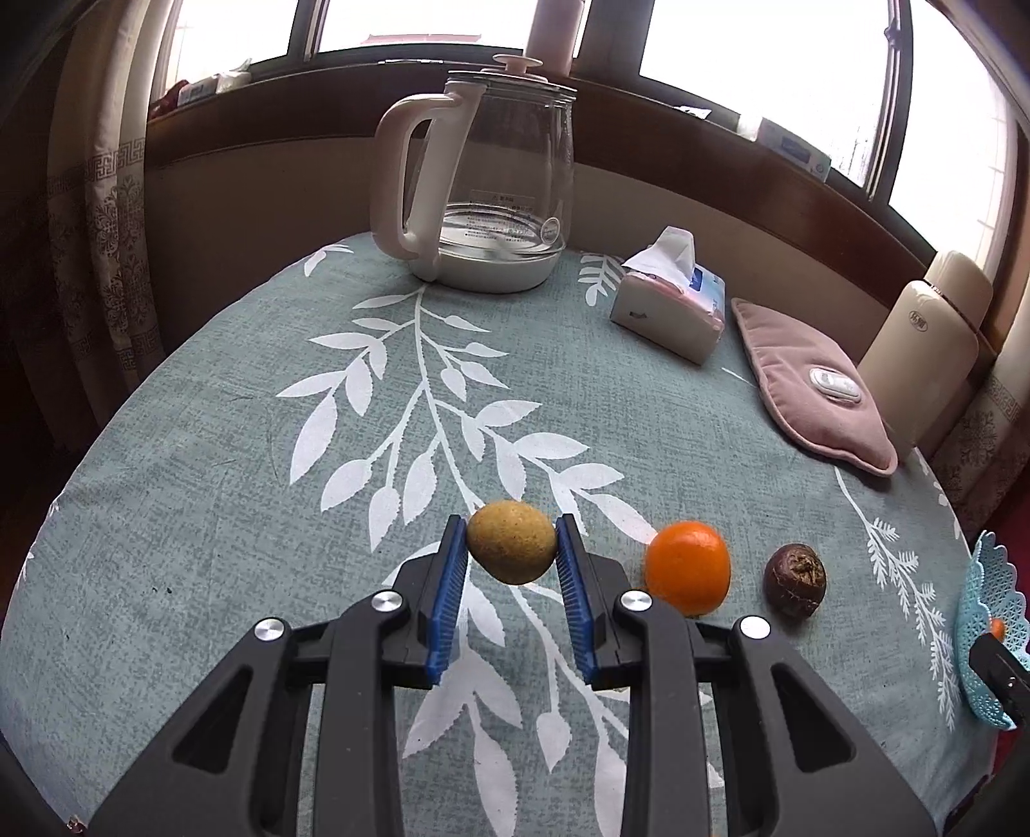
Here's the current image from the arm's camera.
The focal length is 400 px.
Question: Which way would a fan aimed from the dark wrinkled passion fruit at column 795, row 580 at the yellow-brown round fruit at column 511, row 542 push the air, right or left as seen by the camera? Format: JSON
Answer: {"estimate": "left"}

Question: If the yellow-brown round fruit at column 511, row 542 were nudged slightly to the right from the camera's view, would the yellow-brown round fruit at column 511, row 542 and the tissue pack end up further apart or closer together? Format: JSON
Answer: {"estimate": "closer together"}

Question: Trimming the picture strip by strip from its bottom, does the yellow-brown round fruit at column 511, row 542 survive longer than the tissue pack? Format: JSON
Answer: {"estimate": "no"}

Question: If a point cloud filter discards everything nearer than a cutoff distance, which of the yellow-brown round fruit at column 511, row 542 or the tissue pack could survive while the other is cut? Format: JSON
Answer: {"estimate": "the tissue pack"}

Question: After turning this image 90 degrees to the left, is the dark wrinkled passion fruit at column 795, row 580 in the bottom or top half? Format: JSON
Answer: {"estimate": "top"}

